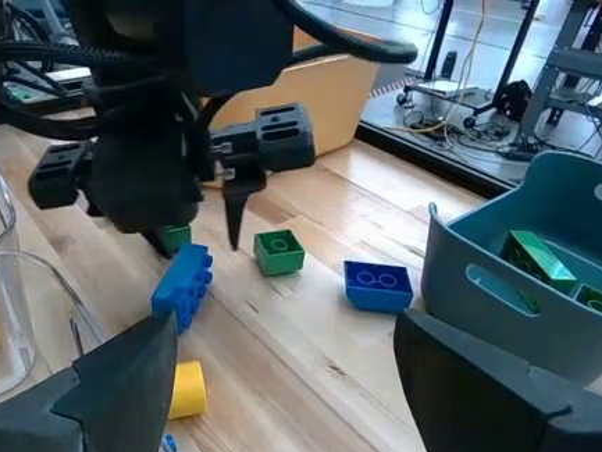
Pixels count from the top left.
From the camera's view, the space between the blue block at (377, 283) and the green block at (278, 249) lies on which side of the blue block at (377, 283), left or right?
left

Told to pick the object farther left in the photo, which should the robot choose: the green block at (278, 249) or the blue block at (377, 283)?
the green block

